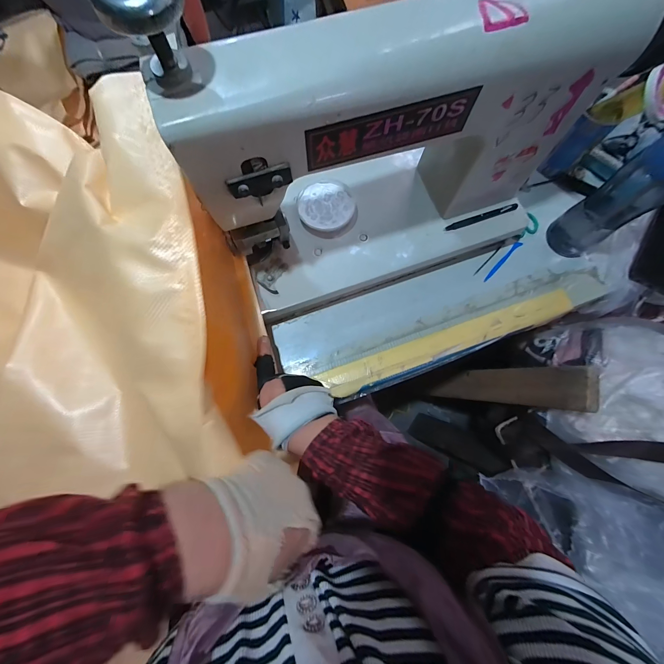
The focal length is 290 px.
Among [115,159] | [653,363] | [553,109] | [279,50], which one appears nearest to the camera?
[279,50]

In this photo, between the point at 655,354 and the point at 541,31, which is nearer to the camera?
the point at 541,31

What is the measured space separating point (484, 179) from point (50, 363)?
0.593 metres

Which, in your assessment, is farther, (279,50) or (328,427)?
(328,427)

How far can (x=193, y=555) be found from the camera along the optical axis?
166mm

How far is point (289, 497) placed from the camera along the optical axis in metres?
0.223

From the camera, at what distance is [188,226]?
0.257 m

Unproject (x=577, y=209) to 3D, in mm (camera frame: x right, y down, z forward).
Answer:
(398, -198, 475)

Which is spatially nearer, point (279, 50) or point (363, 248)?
point (279, 50)

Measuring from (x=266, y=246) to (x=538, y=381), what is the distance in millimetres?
546

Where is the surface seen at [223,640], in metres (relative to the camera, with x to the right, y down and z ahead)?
(-0.080, 0.226, 0.215)

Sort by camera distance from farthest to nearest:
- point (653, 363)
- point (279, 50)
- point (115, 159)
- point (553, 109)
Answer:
point (653, 363) → point (553, 109) → point (115, 159) → point (279, 50)

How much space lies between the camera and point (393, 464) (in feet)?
0.998

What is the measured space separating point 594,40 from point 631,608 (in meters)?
0.762

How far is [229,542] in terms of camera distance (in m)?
0.175

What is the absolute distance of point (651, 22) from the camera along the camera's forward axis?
10.34 inches

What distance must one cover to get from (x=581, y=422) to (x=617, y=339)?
17.2 centimetres

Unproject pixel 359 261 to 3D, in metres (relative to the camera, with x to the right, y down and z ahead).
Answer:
(0.042, -0.109, 0.450)

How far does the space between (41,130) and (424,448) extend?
122.8cm

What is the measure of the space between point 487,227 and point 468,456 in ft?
1.932

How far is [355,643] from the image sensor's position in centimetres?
18.8

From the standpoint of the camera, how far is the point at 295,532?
211 mm

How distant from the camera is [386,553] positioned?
26.0 cm
